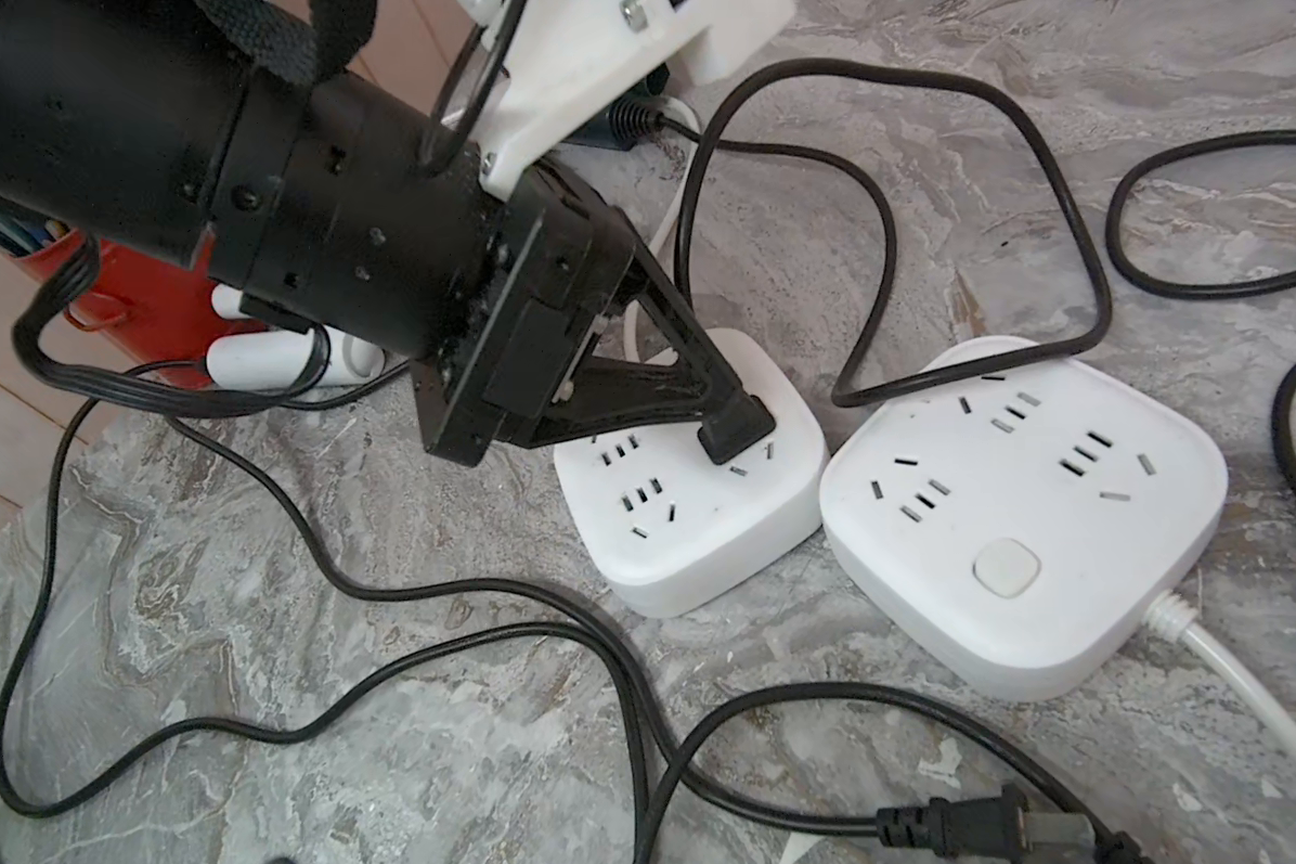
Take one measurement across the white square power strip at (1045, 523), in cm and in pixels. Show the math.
Physical span ≈ 9.6 cm
Edges: (905, 398), (1143, 611)
Span in pixels = √((1143 - 905)² + (611 - 398)²) = 319 px
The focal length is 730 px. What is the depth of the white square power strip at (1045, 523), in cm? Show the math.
Depth = focal length × physical span / span in pixels = 730 × 9.6 / 319 = 22.0 cm
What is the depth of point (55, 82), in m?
0.130
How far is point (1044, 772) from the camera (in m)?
0.204
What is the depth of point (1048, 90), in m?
0.366
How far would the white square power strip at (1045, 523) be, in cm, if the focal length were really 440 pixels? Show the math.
Depth = focal length × physical span / span in pixels = 440 × 9.6 / 319 = 13.2 cm
